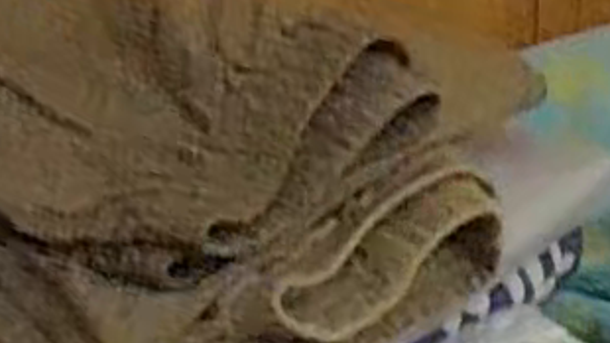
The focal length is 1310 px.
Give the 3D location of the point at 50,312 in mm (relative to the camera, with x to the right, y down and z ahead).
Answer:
(-98, 54, 507)

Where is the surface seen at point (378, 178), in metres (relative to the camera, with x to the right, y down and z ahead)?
(0.029, 0.003, 0.511)

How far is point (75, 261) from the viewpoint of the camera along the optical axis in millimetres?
510

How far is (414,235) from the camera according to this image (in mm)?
503

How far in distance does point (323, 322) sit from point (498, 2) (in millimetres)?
469

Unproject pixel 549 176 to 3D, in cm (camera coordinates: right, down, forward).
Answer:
(10.6, 0.2, 56.8)

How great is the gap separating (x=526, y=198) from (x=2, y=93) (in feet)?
0.76

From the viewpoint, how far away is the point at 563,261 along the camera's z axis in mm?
571

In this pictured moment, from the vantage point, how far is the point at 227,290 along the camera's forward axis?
19.11 inches

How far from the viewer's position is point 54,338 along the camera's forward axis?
49.7 cm

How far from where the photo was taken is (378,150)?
0.51 metres

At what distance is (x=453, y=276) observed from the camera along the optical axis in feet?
1.75

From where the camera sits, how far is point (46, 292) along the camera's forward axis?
0.51m

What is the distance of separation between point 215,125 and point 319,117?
0.04 meters

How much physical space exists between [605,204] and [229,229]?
193 millimetres

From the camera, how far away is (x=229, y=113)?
1.737ft

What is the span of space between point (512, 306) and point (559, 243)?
0.147 ft
